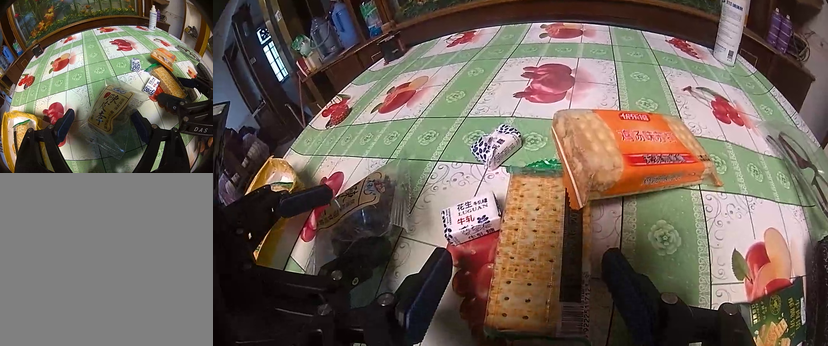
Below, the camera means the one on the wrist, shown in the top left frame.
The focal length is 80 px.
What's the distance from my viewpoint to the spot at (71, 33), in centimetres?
83.1 cm

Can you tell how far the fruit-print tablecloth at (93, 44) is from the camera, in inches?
10.2 in

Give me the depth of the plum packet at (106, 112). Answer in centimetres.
9.3 cm

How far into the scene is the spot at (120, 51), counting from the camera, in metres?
0.213 m

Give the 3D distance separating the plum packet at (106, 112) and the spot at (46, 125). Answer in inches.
4.3 in

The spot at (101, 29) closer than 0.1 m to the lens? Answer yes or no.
no

